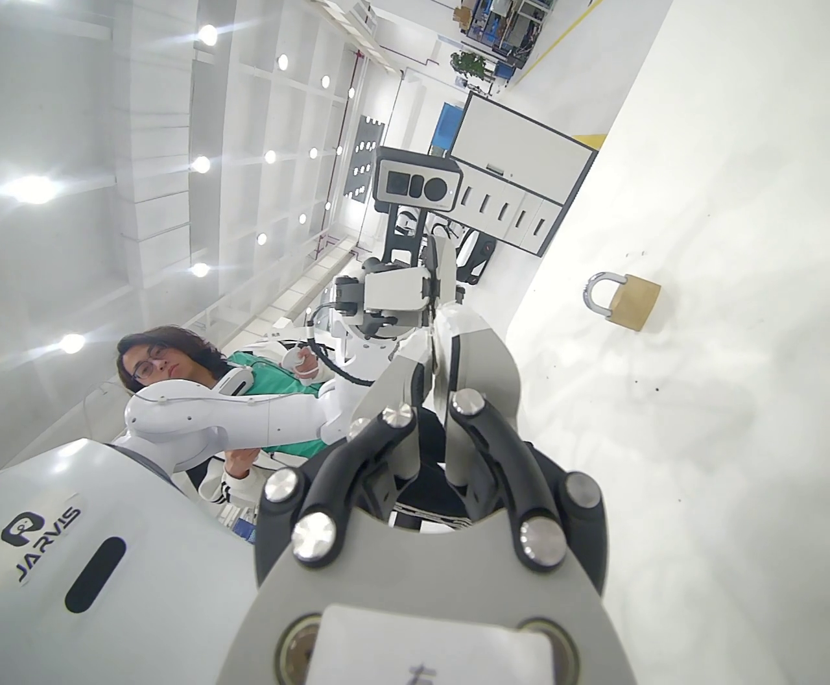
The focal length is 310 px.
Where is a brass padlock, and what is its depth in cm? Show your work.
Position in the image: (635, 303)
Edges: (610, 322), (628, 274)
Size in pixels = √((628 − 610)² + (322 − 274)²) = 51 px
True size ≈ 4.5 cm
Depth = focal length × true size / size in pixels = 310 × 4.5 / 51 = 27.4 cm
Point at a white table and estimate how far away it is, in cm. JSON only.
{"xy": [713, 487], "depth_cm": 17.8}
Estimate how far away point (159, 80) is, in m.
2.794
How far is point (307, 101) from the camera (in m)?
4.832
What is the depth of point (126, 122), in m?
2.701
